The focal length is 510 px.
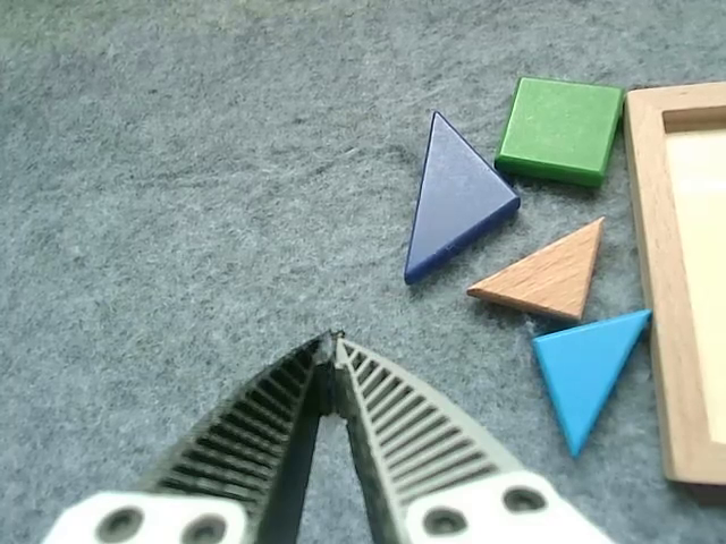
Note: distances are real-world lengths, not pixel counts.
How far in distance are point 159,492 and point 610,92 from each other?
0.172 meters

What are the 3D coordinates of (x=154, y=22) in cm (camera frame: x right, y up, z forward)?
(-10.2, 12.3, 25.3)

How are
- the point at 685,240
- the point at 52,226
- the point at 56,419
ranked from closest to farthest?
1. the point at 685,240
2. the point at 56,419
3. the point at 52,226

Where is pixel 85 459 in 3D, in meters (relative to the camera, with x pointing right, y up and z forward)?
(-0.099, -0.067, 0.183)

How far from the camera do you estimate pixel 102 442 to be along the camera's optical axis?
0.184 metres

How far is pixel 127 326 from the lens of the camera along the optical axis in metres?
0.198

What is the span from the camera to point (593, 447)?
0.145 metres

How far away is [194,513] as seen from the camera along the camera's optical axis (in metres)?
0.072

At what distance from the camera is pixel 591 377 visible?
5.61 inches

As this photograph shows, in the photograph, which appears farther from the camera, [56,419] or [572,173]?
[56,419]

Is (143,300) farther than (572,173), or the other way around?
(143,300)

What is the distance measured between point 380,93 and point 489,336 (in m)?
0.106

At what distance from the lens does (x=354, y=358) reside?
4.63 inches

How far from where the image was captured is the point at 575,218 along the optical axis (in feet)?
0.550

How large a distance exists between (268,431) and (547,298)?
9.5 cm

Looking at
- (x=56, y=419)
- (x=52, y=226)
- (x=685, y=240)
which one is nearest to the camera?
(x=685, y=240)

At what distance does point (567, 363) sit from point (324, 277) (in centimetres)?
8.4

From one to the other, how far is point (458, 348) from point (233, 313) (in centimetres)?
8.3

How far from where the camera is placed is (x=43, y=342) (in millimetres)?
206

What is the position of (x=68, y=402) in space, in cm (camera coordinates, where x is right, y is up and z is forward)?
(-11.0, -4.9, 19.3)

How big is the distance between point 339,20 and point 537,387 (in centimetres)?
17.1

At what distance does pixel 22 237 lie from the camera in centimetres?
22.8

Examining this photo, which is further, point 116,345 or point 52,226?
point 52,226
